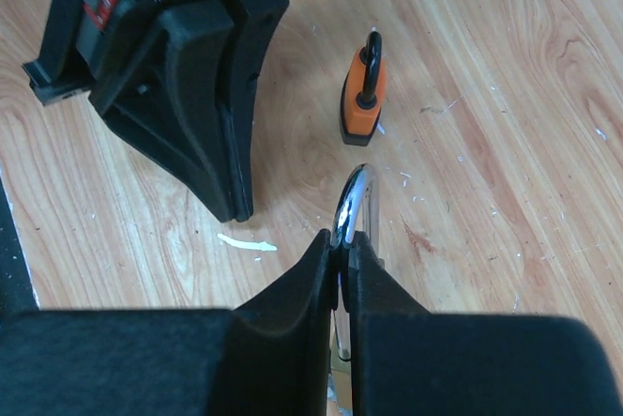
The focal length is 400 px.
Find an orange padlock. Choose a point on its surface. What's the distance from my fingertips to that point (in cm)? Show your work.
Where the fingertips would meet: pixel (344, 241), depth ≈ 14.9 cm
Orange padlock: pixel (363, 96), depth ≈ 20.2 cm
Ahead = object depth − fingertip depth = 20.2 − 14.9 = 5.3 cm
Right of the fingertips ≈ 0.7 cm
Down from the fingertips ≈ -6.5 cm
Straight-line distance = √(ahead² + right² + down²) = √(5.3² + 0.7² + (-6.5)²) = 8.4 cm
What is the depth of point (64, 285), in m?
0.213
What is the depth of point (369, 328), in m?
0.033
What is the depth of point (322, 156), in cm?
24.6
